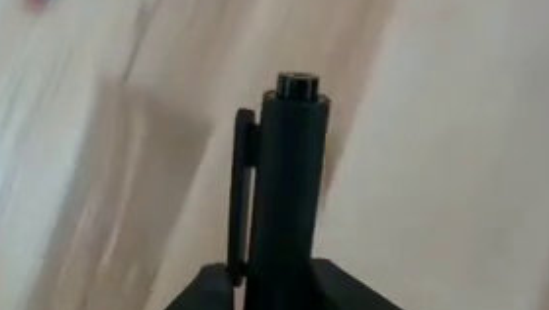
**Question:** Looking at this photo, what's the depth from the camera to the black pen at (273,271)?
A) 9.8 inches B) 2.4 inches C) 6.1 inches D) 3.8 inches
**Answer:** D)

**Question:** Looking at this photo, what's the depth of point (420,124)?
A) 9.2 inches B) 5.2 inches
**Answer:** A)

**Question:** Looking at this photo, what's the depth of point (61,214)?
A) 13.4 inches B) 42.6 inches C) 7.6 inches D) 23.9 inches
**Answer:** C)

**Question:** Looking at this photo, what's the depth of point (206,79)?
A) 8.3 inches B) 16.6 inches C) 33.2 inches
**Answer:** A)

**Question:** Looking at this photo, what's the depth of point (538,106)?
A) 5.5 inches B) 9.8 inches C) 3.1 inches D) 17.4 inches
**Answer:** B)

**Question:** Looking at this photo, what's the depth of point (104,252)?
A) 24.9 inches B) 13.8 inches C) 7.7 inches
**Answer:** C)

